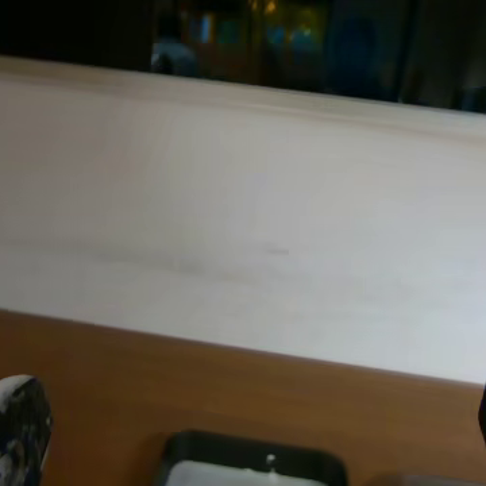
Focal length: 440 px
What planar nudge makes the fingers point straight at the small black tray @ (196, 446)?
You'd go 76 millimetres to the left and 324 millimetres down.

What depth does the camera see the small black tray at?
Roughly 463 millimetres.

